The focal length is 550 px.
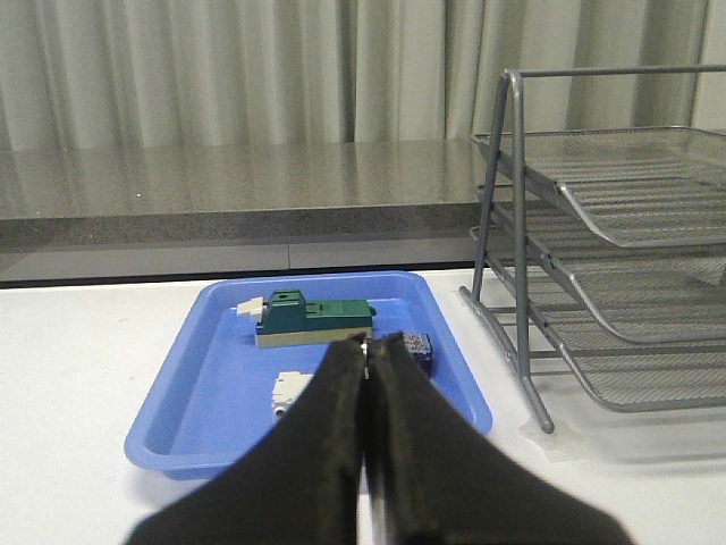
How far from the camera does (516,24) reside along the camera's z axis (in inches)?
49.11

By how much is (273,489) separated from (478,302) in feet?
1.887

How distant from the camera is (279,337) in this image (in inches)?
22.25

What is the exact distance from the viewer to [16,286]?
2.452 feet

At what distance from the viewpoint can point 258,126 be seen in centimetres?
126.6

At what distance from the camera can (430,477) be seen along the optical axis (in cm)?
6.7

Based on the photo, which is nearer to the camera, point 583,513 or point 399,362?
point 583,513

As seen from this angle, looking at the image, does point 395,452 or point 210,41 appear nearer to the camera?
point 395,452

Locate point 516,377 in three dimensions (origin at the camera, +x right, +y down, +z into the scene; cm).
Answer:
(14.0, 11.9, 51.1)

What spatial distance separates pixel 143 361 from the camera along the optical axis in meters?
0.553

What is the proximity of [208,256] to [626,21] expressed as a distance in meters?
1.049

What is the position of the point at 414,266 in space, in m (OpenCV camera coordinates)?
(0.071, 0.026, 0.777)

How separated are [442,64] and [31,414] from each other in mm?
1038

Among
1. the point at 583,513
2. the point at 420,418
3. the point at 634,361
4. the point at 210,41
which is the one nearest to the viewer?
the point at 583,513

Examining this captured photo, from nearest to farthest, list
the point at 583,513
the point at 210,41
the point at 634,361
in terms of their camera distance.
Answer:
1. the point at 583,513
2. the point at 634,361
3. the point at 210,41

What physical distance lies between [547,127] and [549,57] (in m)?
0.155

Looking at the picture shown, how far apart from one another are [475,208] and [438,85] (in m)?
0.584

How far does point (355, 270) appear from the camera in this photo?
776 millimetres

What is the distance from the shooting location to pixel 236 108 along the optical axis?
4.091 ft

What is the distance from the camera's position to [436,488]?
0.065 metres

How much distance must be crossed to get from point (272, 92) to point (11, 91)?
56.4 cm

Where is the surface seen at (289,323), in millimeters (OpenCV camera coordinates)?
(-75, 77, 563)

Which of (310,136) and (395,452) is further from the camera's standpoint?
(310,136)
